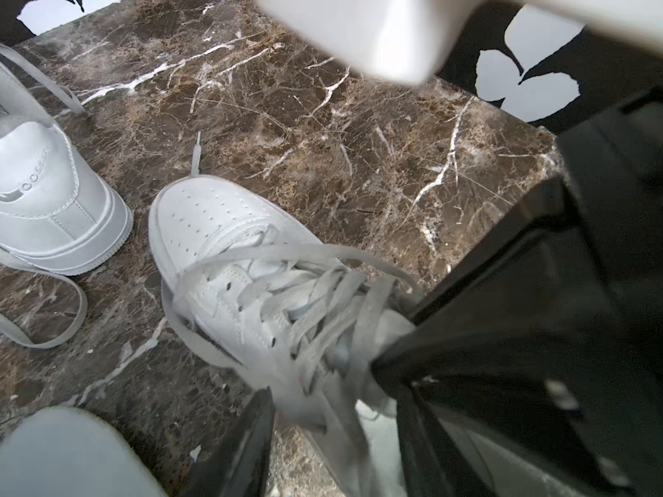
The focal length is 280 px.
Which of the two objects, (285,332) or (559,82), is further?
(559,82)

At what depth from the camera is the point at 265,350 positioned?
11.6 centimetres

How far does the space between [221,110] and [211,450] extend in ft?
0.99

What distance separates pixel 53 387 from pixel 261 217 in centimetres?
18.2

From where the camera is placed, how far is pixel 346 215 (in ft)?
0.90

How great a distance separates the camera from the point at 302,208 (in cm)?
27.1

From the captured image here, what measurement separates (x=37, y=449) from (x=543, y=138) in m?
0.54

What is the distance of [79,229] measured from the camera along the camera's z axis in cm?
19.1

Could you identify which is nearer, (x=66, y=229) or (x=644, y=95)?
(x=644, y=95)

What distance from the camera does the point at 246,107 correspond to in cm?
31.9

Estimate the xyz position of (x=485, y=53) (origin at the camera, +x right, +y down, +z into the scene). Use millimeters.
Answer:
(225, -267, 401)

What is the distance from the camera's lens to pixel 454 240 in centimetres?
27.5

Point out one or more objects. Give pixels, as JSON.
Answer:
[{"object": "laces", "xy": [284, 296]}]

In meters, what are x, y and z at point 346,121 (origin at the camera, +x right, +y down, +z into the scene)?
(0.017, -0.141, 0.327)

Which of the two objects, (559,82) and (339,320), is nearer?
(339,320)

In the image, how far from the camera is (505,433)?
77 mm

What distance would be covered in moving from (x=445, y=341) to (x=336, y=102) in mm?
332

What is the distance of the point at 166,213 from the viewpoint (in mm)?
170
